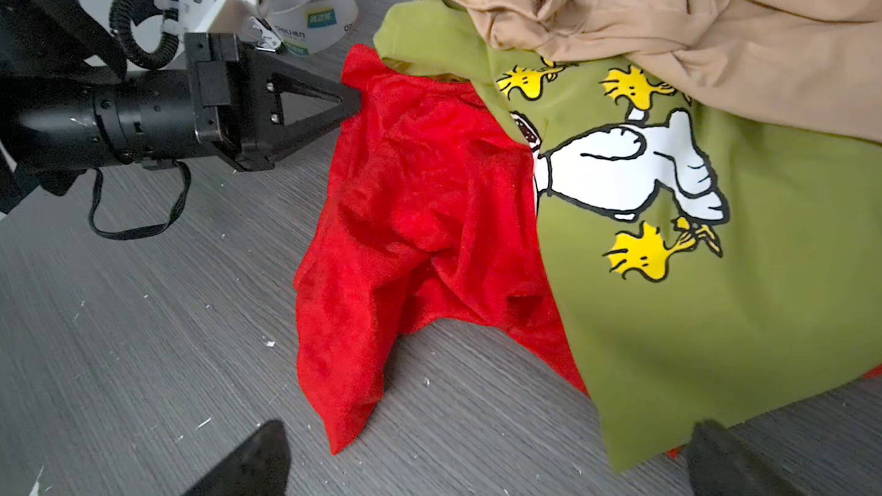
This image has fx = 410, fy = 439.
Input: In standard image coordinates, is the x value of the fabric at 867,238 less than half the image width?
Output: no
Input: Which vertical line of a 3x3 composition grid lies farther from the fabric at 867,238: right or left?
Output: left
Input: To look directly at the beige garment at 867,27, should a person sharing the camera's viewpoint turn right or left?
Output: right
